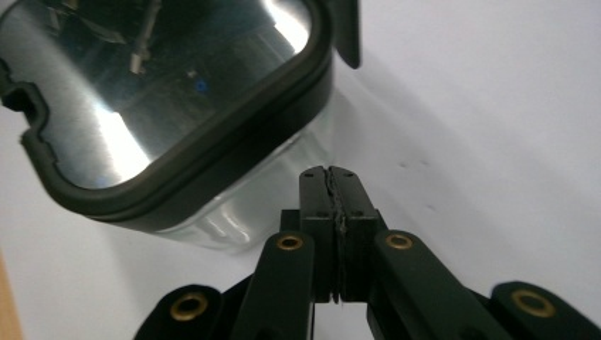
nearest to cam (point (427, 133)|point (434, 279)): Point (434, 279)
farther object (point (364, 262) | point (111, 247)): Point (111, 247)
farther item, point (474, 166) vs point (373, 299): Point (474, 166)
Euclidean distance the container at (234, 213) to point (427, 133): 4.0 inches
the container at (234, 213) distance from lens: 5.7 inches
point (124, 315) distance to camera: 5.4 inches
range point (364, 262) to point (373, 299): 0.3 inches
